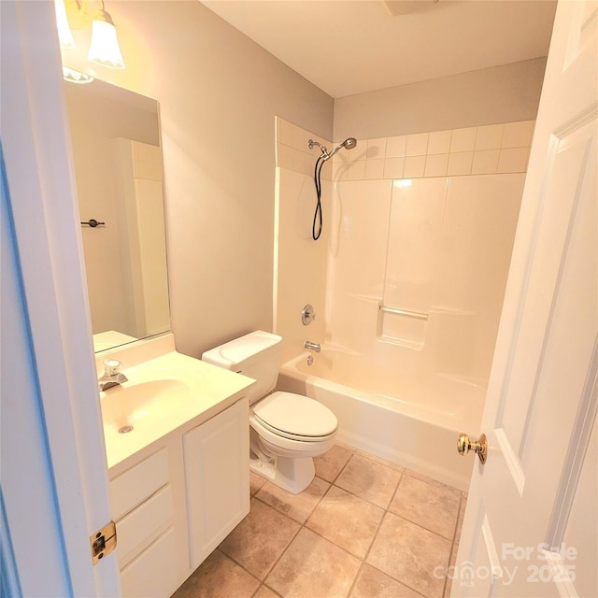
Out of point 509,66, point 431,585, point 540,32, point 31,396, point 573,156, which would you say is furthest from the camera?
point 509,66

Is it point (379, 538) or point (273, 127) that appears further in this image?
point (273, 127)

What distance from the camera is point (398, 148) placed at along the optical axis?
228cm

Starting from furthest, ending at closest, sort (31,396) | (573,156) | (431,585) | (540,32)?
(540,32) > (431,585) > (573,156) > (31,396)

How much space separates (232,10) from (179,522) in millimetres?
2141

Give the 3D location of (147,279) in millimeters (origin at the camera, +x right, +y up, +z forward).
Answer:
(-688, 87, 1455)

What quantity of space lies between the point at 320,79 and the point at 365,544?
2.68 metres

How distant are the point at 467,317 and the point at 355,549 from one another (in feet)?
5.13

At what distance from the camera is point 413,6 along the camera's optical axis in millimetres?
1354

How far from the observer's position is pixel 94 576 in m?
0.48

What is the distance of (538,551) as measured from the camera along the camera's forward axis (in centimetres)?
49

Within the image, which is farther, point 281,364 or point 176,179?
point 281,364

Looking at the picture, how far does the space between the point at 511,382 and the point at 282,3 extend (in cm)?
176

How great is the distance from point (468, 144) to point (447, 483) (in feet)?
6.84

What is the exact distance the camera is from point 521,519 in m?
0.55

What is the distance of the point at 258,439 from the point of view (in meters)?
1.95

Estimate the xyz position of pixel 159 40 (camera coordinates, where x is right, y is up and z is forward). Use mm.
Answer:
(-573, 1061, 1317)

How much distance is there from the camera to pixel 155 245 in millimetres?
1455

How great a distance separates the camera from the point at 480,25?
60.9 inches

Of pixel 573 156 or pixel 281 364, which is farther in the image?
pixel 281 364

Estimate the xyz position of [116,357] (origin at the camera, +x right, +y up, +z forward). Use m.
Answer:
(-0.77, -0.25, 1.35)

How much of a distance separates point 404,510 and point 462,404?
0.93 meters

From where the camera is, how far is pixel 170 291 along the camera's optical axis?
1.54m
